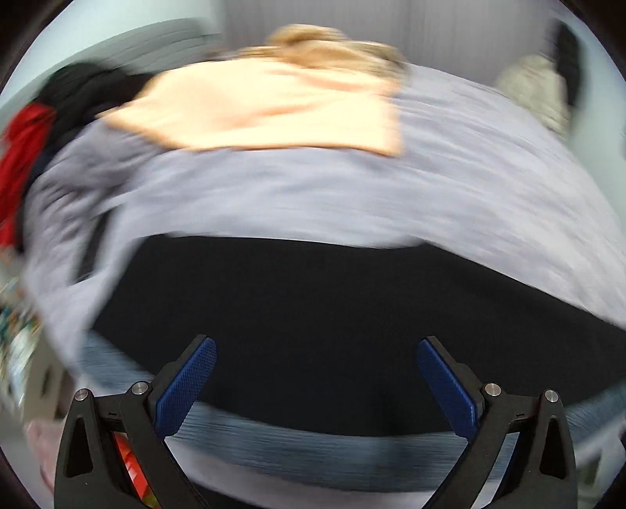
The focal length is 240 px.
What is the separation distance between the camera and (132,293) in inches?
7.47

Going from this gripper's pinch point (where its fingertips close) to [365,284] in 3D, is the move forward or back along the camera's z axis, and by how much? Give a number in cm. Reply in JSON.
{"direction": "forward", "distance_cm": 5.6}

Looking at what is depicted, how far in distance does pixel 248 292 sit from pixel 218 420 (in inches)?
4.02

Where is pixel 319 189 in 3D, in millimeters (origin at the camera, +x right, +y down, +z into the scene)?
(5, -87, 264)

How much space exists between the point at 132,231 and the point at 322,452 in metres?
0.32

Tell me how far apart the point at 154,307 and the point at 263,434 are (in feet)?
0.46

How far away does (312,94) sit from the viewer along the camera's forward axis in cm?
41.7

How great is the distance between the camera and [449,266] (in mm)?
191

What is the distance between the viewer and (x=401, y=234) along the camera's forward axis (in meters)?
0.22

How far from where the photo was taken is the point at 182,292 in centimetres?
18.8

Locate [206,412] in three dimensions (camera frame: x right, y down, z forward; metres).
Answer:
(-0.079, 0.106, 0.140)

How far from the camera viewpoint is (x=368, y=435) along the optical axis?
0.423 feet

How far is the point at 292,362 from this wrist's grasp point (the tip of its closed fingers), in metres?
0.04

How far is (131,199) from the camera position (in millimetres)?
292

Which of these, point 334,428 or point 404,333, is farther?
point 404,333

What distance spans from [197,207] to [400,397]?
0.968ft

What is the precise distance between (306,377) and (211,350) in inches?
2.90

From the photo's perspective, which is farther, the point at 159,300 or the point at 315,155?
the point at 315,155

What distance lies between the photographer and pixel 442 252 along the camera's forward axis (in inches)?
7.86

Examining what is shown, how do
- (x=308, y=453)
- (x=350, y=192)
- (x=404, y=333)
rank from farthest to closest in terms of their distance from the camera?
(x=350, y=192) > (x=404, y=333) > (x=308, y=453)

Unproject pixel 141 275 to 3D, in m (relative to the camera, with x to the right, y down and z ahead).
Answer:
(-0.178, 0.008, 0.202)

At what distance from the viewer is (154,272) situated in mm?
202

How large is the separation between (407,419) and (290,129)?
1.323ft

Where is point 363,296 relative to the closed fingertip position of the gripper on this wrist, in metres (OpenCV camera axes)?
(0.037, -0.012, 0.051)

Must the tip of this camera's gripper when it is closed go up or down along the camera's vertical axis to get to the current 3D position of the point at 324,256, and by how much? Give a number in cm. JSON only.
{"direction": "up", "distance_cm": 4.4}

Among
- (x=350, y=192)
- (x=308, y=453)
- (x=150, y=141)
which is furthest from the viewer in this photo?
(x=150, y=141)

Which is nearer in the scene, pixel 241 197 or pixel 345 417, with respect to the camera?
pixel 345 417
